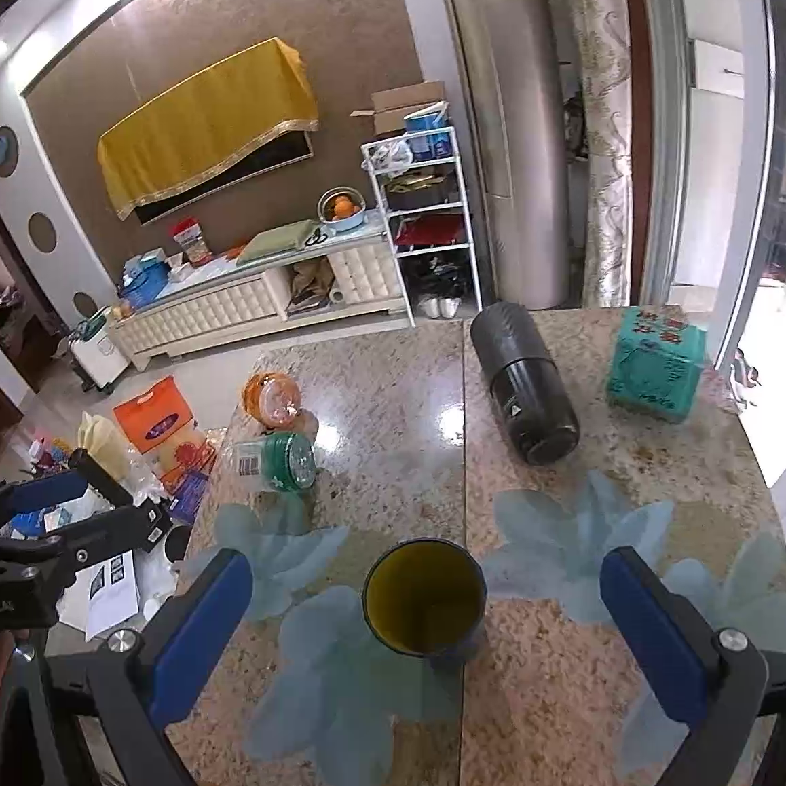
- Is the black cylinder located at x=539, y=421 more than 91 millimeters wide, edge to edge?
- no
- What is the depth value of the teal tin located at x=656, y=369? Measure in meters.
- About 0.313 meters.
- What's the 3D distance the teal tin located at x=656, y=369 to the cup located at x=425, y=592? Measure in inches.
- I'd say 10.2 inches.
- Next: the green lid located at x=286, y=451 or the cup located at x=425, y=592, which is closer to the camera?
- The cup is nearer.
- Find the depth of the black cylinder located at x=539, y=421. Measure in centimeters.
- 32.4 centimeters, roughly.
